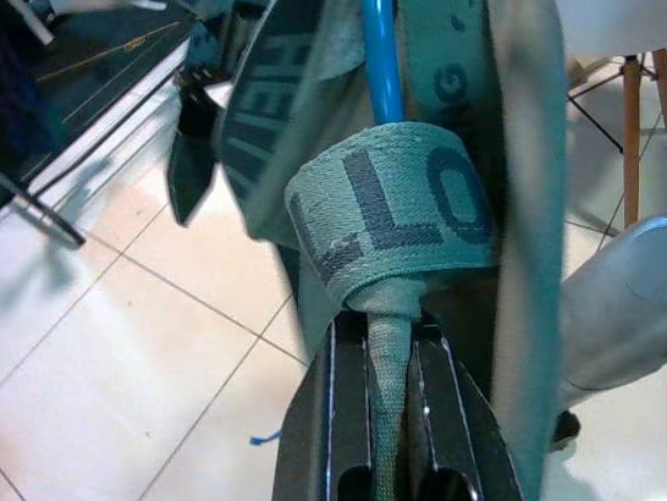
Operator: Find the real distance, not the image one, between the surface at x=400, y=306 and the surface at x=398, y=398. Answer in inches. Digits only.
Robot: 0.6
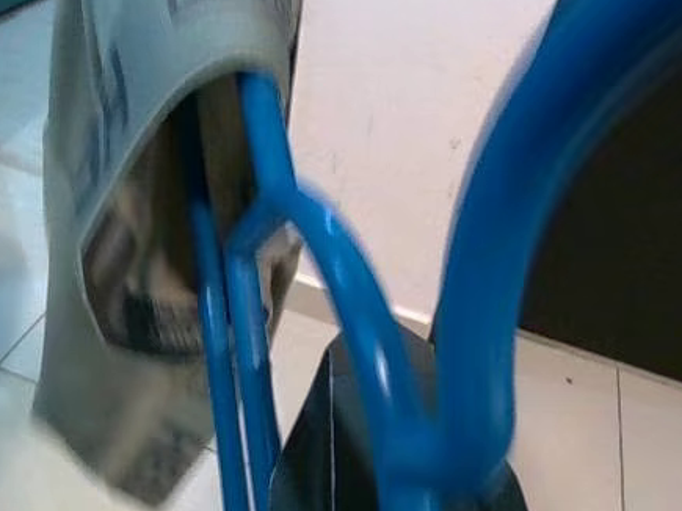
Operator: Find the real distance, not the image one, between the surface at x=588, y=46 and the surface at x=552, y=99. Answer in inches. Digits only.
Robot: 0.3
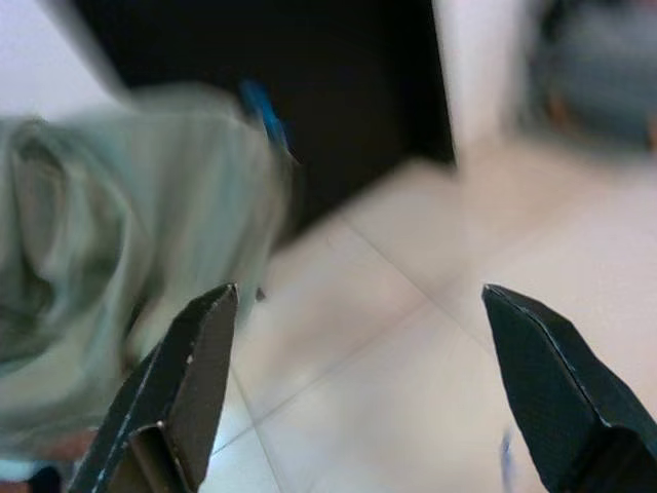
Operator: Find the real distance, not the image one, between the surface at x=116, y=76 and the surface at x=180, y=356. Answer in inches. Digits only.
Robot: 35.8
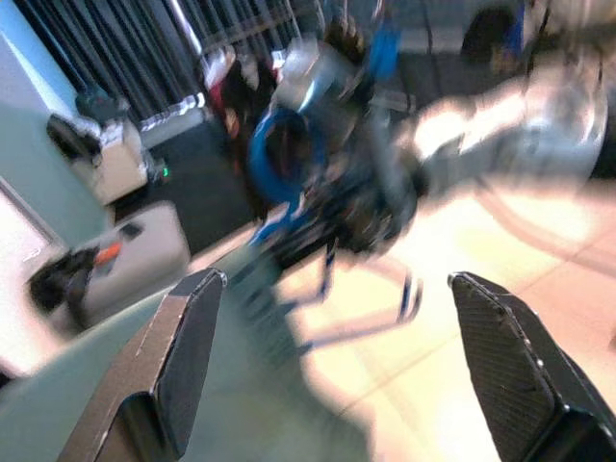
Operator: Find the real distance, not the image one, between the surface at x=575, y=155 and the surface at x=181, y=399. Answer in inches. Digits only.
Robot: 13.5
